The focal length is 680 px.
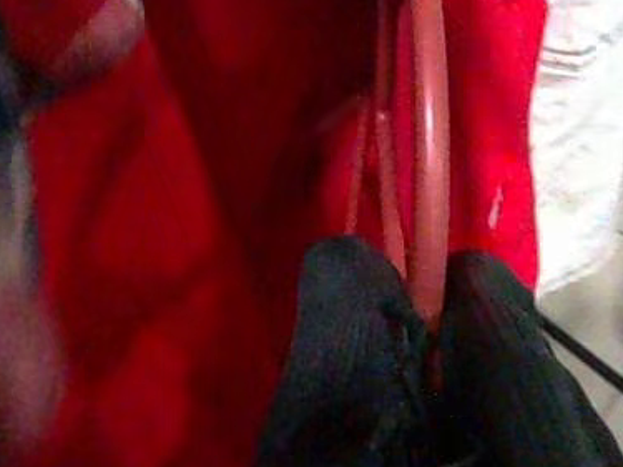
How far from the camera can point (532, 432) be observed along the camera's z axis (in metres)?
0.062

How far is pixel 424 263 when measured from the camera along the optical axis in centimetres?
8.4

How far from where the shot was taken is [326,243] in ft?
0.295

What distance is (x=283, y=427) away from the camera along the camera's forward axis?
0.063m

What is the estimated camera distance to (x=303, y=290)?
0.082 meters

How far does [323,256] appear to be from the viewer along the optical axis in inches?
3.39

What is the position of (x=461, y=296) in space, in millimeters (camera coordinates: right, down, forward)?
(18, 8, 81)

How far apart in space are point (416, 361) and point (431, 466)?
11mm

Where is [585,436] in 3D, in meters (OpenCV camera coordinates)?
(0.027, 0.020, 0.064)

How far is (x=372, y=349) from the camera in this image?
68 millimetres

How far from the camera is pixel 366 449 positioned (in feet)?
0.193

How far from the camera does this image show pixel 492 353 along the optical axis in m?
0.071

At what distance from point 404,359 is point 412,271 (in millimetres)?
19

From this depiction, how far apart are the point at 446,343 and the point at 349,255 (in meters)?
0.017

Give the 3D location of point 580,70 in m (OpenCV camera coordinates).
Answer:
(0.139, -0.084, 0.332)
